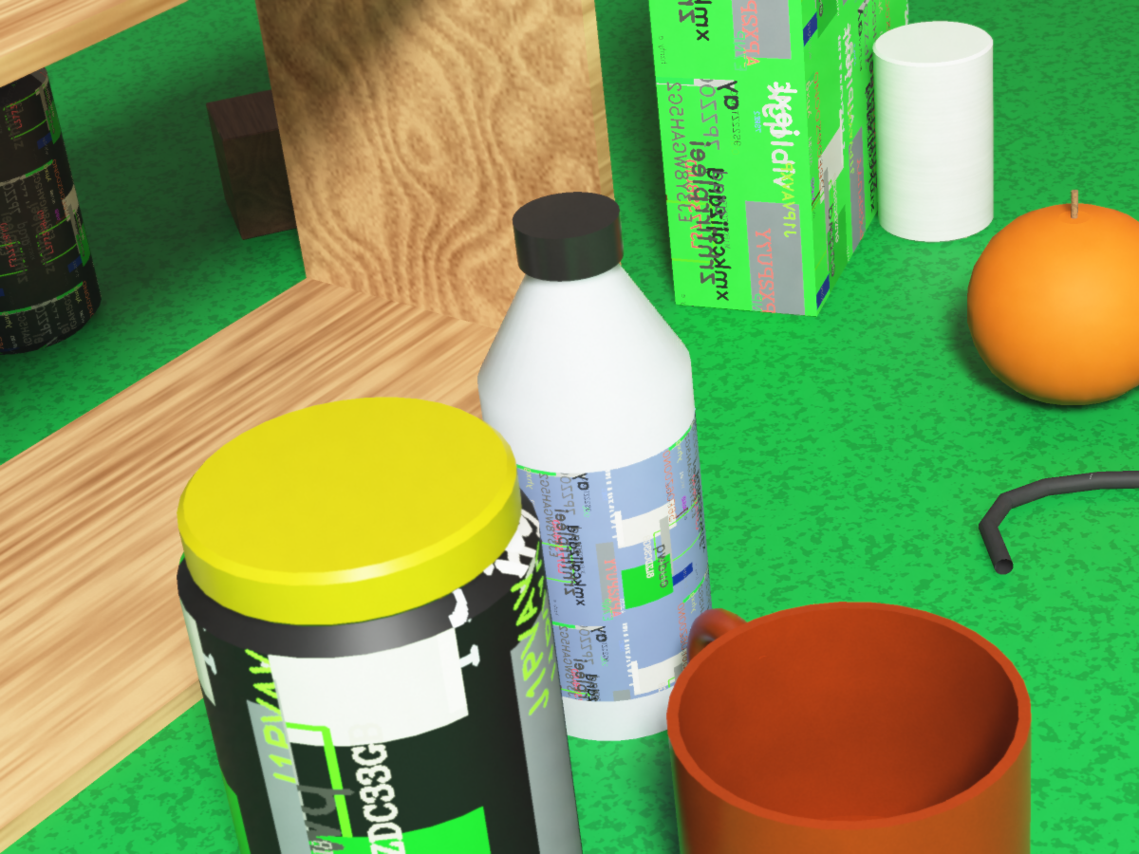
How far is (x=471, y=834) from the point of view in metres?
0.524

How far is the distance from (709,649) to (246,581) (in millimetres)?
132

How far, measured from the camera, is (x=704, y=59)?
0.824m

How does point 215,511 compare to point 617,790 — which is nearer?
point 215,511

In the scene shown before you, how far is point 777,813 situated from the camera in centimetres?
50.1

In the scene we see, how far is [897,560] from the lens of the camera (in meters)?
0.715

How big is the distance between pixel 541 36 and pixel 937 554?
9.31 inches

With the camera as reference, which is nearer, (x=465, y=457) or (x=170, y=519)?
(x=465, y=457)

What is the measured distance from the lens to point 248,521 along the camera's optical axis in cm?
50.6

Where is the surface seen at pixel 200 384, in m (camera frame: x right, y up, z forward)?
(-0.147, 0.017, 0.856)

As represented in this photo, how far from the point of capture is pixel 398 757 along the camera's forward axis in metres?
0.506

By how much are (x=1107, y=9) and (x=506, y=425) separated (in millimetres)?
637

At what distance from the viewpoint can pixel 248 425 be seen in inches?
32.41

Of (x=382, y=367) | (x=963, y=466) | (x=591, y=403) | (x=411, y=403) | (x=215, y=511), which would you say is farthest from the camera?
(x=382, y=367)

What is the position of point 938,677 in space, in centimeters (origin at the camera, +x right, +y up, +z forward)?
(9.7, -6.6, 56.7)

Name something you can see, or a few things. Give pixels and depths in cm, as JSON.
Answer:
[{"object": "mug", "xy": [849, 735], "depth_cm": 58.9}, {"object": "jar", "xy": [377, 636], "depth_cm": 49.1}]

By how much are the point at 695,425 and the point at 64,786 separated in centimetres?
22.0

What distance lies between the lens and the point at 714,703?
1.850 feet
